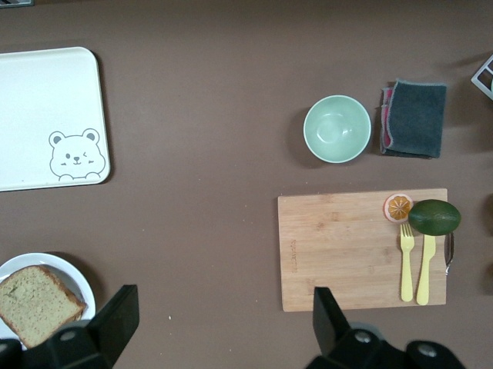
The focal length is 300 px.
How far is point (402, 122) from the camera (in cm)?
55.2
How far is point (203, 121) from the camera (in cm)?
58.7
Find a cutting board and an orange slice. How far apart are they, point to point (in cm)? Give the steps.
Cutting board: pixel (340, 246), depth ~ 58.9 cm
Orange slice: pixel (397, 205), depth ~ 57.3 cm
Gap across the image ~ 13.5 cm
Depth gap = 58.9 - 57.3 = 1.6 cm
Distance = sqrt(gap across the image**2 + depth gap**2) = sqrt(13.5**2 + 1.6**2) = 13.6 cm
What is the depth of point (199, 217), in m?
0.606
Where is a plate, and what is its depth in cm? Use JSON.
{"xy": [58, 267], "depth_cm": 59.7}
